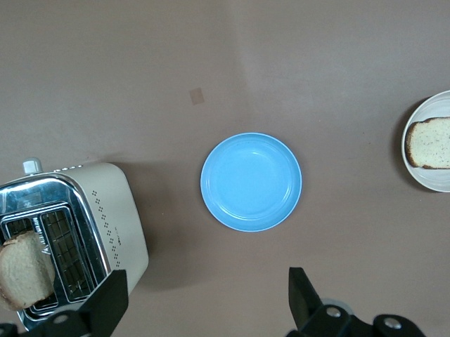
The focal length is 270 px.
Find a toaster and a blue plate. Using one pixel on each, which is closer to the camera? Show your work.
Toaster: pixel (80, 210), depth ≈ 38.2 cm
Blue plate: pixel (250, 180), depth ≈ 54.9 cm
Compare the depths: 38.2 < 54.9
Closer: toaster
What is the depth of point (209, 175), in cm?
54.0
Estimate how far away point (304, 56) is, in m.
0.525
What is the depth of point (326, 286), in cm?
58.6
